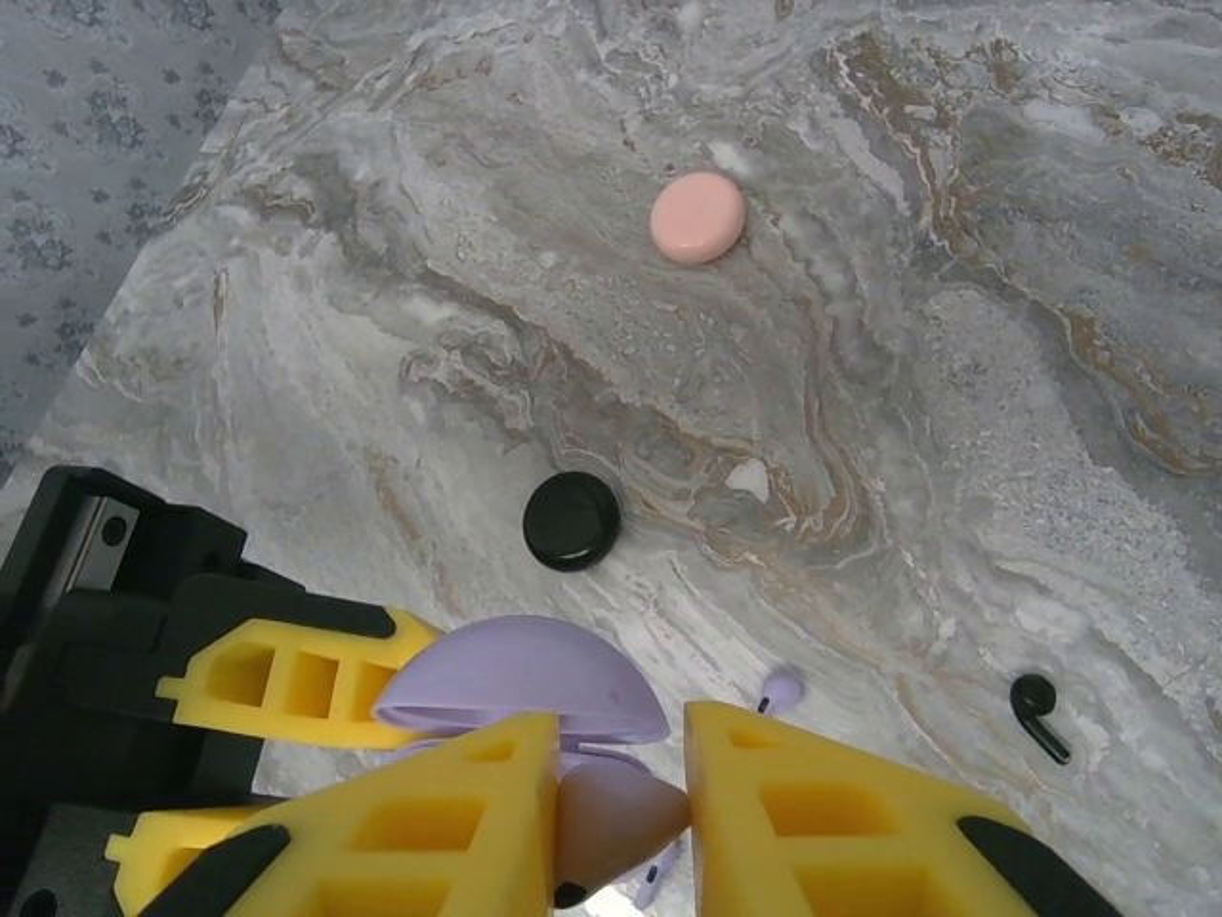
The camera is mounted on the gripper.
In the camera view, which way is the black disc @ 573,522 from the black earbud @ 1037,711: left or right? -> left
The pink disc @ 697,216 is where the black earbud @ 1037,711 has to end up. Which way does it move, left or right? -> left
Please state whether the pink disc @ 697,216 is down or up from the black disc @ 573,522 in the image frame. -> up
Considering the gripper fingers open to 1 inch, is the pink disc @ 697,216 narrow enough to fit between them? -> no
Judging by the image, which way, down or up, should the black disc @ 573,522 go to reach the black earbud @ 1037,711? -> down
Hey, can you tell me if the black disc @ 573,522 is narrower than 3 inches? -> yes
